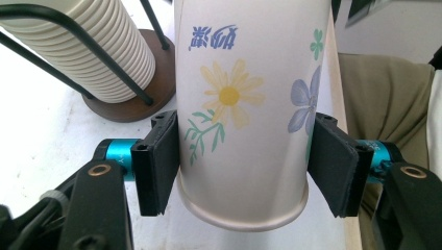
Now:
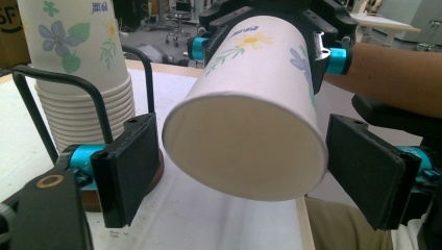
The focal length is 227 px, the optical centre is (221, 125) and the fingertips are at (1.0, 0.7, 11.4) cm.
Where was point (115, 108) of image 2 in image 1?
[99, 23]
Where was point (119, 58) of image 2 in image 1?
out of view
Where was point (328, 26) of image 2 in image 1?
out of view
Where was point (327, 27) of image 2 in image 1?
out of view
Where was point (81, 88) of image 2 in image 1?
[45, 19]
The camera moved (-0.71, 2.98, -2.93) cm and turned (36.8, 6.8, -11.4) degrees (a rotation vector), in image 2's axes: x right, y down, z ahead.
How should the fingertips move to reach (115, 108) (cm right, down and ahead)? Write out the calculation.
Match in image 1: (99, 23)
Lens distortion: small
Corrected for the turn = (99, 23) rotated by (-36.8, -6.8, 11.4) degrees = (84, 149)
Disparity in y = 149 - 108 = 41 px
Pixels from centre = 149 - 125 = 24 px
Depth = (focal length × move down - pixels from centre × move ahead) / disparity = (227 × 2.98 - 24 × (-2.93)) / 41 = (676.46 - (-70.32)) / 41 = 746.78 / 41 = 18.2 cm
Right of the camera = (x - centre x) × depth / focal length = (115 - 221) × 18.2 / 227 = -8.5 cm
Down from the camera = (y - centre y) × depth / focal length = (108 - 125) × 18.2 / 227 = -1.4 cm
Offset = (right, down, depth) - fingertips = (-8.5, -1.4, 18.2) - (1.0, 0.7, 11.4) = (-9.5, -2.1, 6.8) cm
If I closed now, would that point be between the fingertips? no
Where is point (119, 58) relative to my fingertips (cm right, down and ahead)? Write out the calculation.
Match in image 1: out of view, so can't triangulate
Estimated depth ≈ 18.6 cm
Right of the camera = (x - centre x) × depth / focal length = (119 - 221) × 18.6 / 227 = -8.4 cm
Down from the camera = (y - centre y) × depth / focal length = (58 - 125) × 18.6 / 227 = -5.5 cm
Offset = (right, down, depth) - fingertips = (-8.4, -5.5, 18.6) - (1.0, 0.7, 11.4) = (-9.4, -6.2, 7.2) cm
If I closed now, would that point be between the fingertips? no
